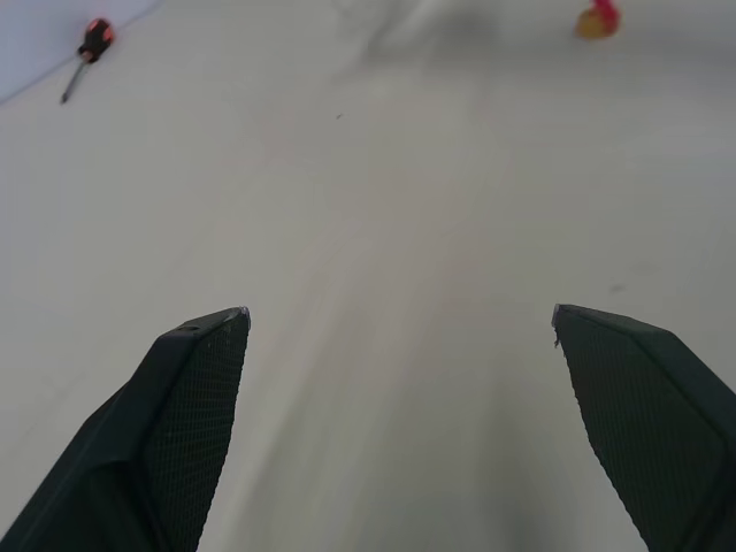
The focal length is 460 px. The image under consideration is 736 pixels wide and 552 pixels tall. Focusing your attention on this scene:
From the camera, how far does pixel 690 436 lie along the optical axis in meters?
0.061

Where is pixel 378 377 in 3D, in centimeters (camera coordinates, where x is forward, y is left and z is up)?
(19.4, -0.6, -4.2)

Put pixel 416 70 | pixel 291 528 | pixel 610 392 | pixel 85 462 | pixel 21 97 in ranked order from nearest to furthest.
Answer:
pixel 85 462
pixel 610 392
pixel 291 528
pixel 416 70
pixel 21 97

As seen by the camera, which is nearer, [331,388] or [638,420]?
[638,420]

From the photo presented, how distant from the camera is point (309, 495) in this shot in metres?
0.168

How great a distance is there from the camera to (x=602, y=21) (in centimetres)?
33.7

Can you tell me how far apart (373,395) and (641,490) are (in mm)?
126

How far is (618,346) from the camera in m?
0.078

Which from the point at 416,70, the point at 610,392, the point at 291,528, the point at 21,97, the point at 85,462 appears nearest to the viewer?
the point at 85,462

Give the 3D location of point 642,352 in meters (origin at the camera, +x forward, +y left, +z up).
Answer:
(0.072, -0.045, -0.012)

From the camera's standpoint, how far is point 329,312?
0.221m

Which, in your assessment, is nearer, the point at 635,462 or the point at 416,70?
the point at 635,462

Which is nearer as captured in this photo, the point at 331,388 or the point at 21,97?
the point at 331,388

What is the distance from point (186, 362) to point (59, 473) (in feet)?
0.069

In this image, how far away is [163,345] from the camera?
7.4cm

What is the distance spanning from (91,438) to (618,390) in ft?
0.270

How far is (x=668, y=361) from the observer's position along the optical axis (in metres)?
0.069

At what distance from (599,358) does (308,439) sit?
13.0cm

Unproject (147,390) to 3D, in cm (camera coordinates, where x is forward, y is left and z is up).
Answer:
(6.4, 3.1, -1.6)

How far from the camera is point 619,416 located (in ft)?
0.254

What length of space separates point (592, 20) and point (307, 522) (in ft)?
1.281

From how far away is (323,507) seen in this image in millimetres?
164

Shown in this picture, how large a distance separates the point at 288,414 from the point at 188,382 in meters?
0.130
